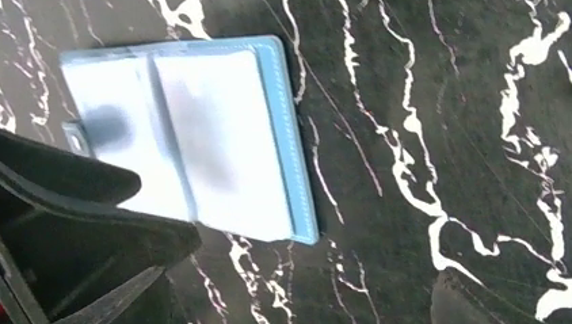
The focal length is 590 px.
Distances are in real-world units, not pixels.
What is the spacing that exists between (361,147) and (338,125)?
14 mm

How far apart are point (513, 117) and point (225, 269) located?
20.6cm

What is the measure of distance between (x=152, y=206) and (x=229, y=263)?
0.058m

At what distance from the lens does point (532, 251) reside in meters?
0.228

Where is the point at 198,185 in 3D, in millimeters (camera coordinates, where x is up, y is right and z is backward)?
(-13, -47, -320)

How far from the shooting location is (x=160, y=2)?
0.299m

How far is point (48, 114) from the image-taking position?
41.1 centimetres

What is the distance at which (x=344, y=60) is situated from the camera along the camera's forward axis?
0.247 m

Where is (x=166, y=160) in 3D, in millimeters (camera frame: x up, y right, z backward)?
(0, -66, -330)

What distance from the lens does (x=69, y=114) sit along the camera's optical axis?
15.51 inches

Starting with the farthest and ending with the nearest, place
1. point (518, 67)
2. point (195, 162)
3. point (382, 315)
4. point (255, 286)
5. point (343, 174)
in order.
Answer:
point (255, 286) > point (195, 162) > point (382, 315) > point (343, 174) > point (518, 67)

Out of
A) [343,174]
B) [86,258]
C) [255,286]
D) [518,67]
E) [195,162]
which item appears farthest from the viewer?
[255,286]

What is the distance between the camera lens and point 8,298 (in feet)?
0.684

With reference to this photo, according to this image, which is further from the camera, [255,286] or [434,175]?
[255,286]

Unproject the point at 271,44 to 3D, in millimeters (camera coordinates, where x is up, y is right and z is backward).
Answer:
(51, -6, -261)

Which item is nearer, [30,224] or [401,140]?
[30,224]

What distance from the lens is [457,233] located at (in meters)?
0.246

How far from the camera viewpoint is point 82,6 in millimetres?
339

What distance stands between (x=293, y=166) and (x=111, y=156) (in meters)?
0.133

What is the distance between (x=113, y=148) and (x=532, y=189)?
0.238 meters

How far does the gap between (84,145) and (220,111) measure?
0.395ft

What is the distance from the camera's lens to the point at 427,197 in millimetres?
249

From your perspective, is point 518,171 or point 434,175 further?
point 434,175
